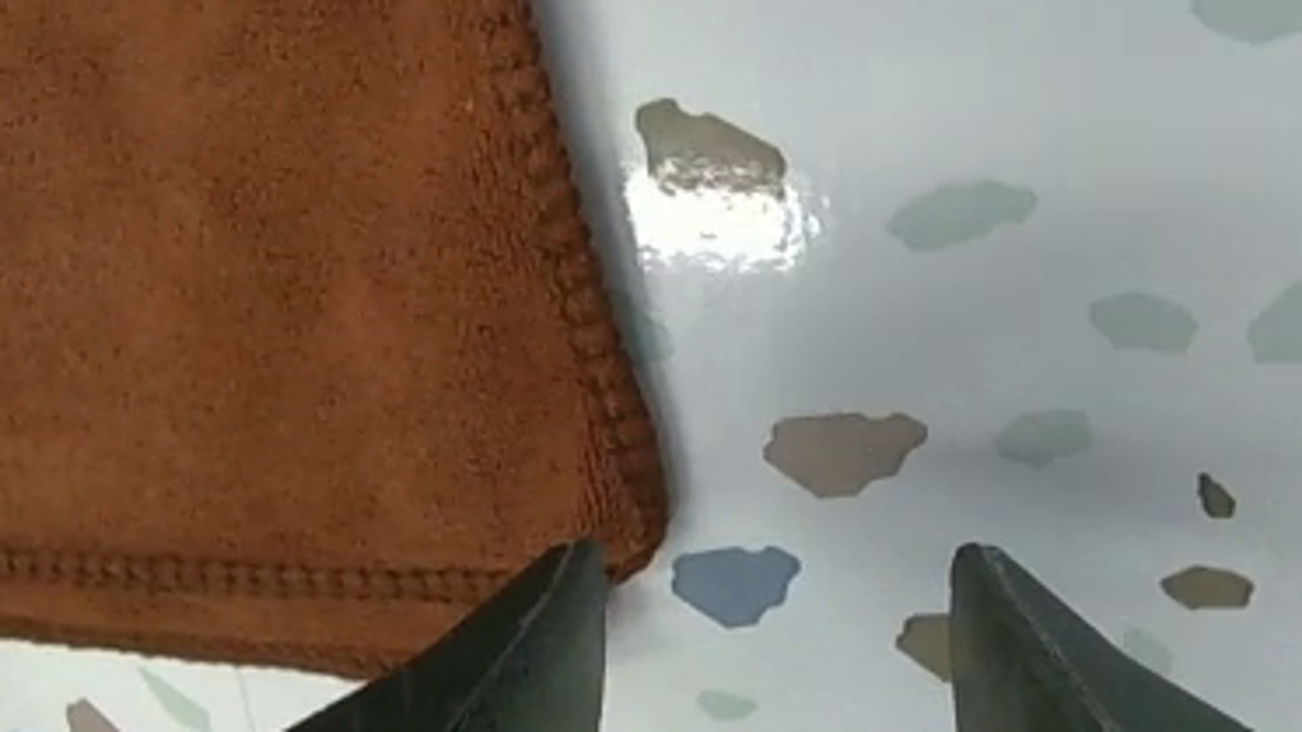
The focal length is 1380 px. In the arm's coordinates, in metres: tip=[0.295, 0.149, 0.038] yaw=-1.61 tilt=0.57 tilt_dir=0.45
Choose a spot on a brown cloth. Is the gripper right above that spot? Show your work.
Brown cloth: pixel (124, 285)
Where the gripper would land: (843, 475)
Gap right in the image ≈ -0.099 m
Gap up in the image ≈ 0.019 m
Image right, in the arm's axes = (cos(yaw), sin(yaw)) = (cos(-1.61), sin(-1.61)) = (-0.039, -0.999)
Image up, in the arm's axes = (-sin(yaw), cos(yaw)) = (0.999, -0.039)
Move = gap right × image right + gap up × image up = -0.099 × (-0.039, -0.999) + 0.019 × (0.999, -0.039) = (0.023, 0.098) m
Target = tip + move = (0.295, 0.149) + (0.023, 0.098) = (0.318, 0.247) m
Length of the move = √(0.023² + 0.098²) = 0.101 m
Lined up (within 0.02 m)? 0.101 ≥ 0.02, so no
